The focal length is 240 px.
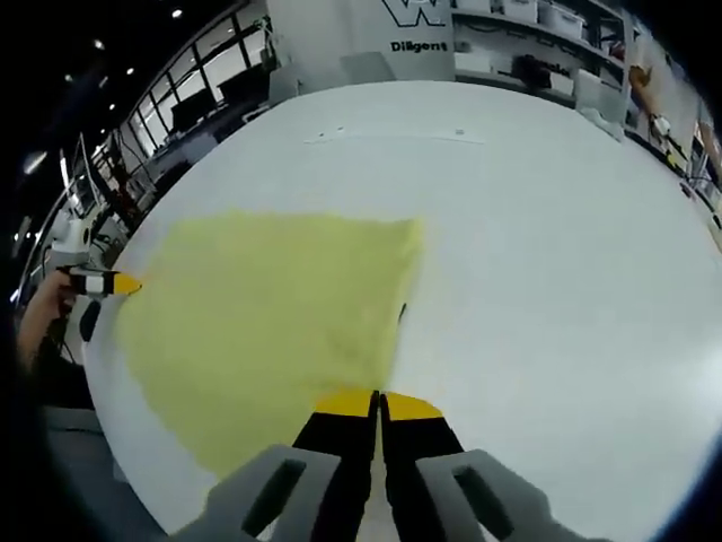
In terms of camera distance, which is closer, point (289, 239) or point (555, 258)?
point (555, 258)

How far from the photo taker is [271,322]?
0.150 m

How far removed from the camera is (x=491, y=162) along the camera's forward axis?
0.761 ft

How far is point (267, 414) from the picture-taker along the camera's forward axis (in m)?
0.114

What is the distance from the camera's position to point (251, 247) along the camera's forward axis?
0.650 feet

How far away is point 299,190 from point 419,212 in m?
0.142

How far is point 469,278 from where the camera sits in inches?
5.99

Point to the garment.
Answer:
(271, 312)

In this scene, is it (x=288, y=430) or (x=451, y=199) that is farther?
(x=451, y=199)

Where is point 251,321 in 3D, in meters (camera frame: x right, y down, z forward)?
(-0.087, 0.028, 0.153)

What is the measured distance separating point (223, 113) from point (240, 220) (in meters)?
2.265

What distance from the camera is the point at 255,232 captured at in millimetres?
212

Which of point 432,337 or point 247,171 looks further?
point 247,171

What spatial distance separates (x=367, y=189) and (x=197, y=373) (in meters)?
0.225

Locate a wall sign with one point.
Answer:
(428, 45)

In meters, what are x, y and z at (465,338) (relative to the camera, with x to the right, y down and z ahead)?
(0.054, 0.033, 0.131)

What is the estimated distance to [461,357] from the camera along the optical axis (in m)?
0.124

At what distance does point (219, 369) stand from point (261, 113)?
234.0 centimetres

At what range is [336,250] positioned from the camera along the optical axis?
0.176 metres
